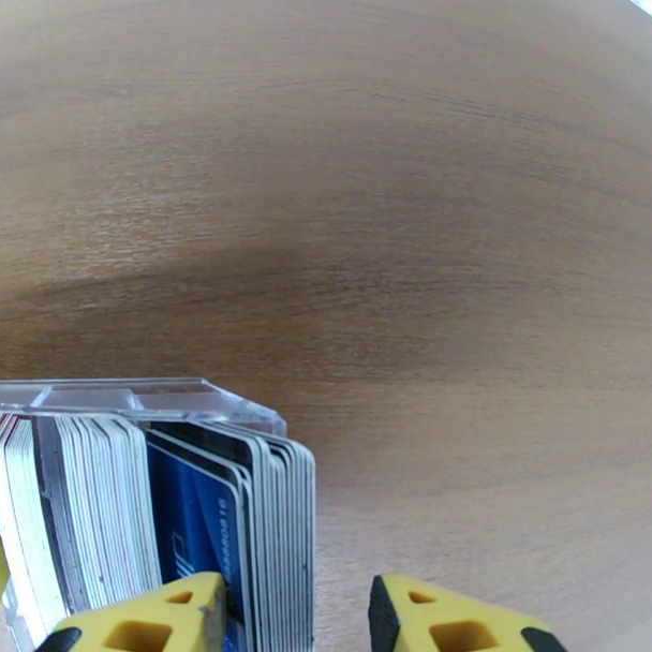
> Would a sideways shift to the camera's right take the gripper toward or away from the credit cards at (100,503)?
away from
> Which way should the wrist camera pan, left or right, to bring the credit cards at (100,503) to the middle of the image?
left
